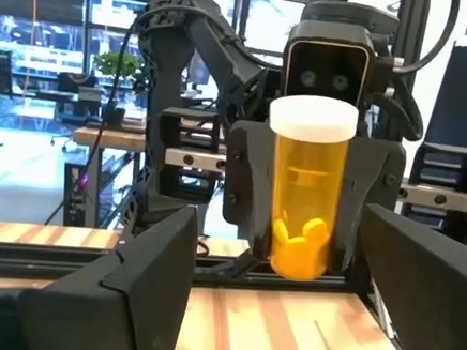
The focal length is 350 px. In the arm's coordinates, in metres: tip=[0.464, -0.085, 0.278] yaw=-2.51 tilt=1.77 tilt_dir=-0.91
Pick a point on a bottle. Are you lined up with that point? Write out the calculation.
Bottle: at (311, 195)
Where the gripper would land if lowered straight down: (279, 221)
Error right in the picture ≈ 0.008 m
Error up in the picture ≈ -0.001 m
Picture right, in the arm's axes = (cos(yaw), sin(yaw)) = (cos(-2.51), sin(-2.51)) = (-0.807, -0.590)
Picture up, in the arm's axes = (-sin(yaw), cos(yaw)) = (0.590, -0.807)
Move = error right × picture right + error up × picture up = 0.008 × (-0.807, -0.590) + (-0.001) × (0.590, -0.807) = (-0.007, -0.004) m
New position = tip + move = (0.464, -0.085) + (-0.007, -0.004) = (0.457, -0.089) m
Distance to move = √((-0.007)² + (-0.004)²) = 0.008 m
Lined up (within 0.02 m)? 0.008 < 0.02, so yes
